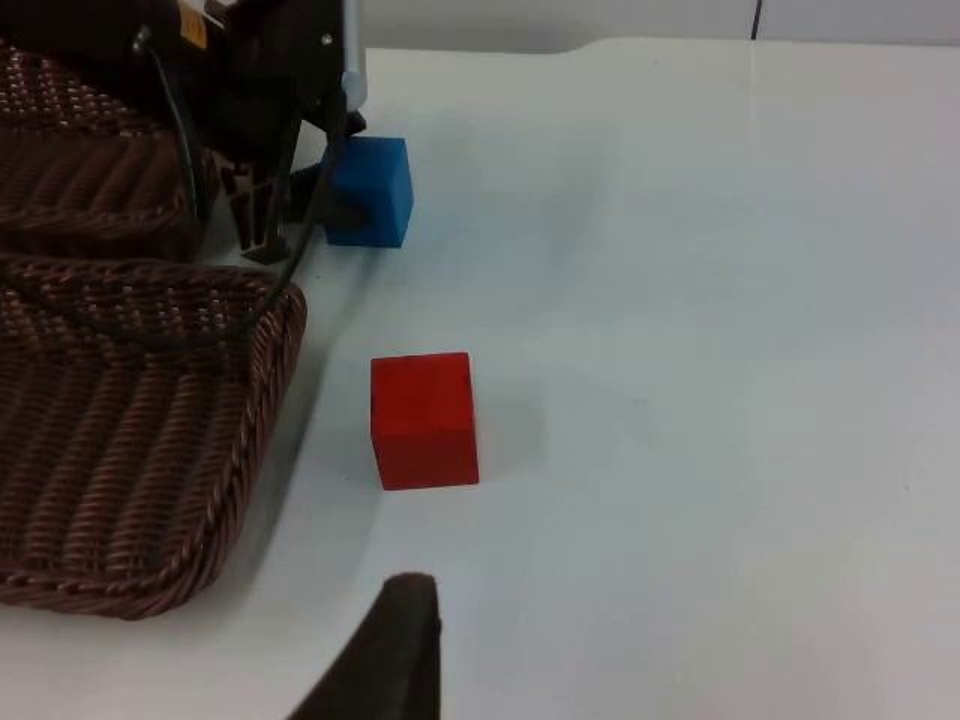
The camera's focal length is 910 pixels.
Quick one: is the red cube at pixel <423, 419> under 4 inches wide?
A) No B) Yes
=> B
